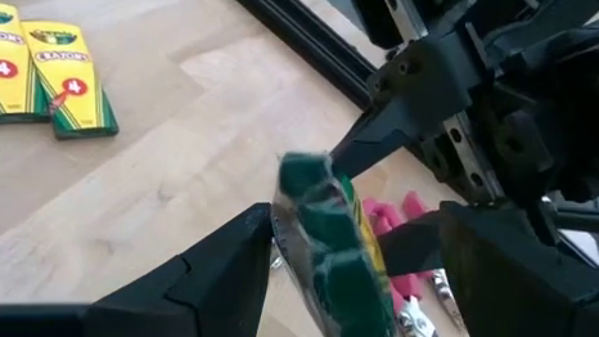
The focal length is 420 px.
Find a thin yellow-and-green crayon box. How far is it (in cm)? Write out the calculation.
Pixel: (61, 55)
Edge pixels: (43, 86), (95, 70)
Apparent span = √((95 - 43)² + (86 - 70)²) = 54 px
Real span ≈ 3.5 cm
Distance = focal length · real span / apparent span = 420 · 3.5 / 54 = 27.2 cm
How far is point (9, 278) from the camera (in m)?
0.20
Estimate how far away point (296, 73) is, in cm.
46.0
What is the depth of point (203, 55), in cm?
39.1
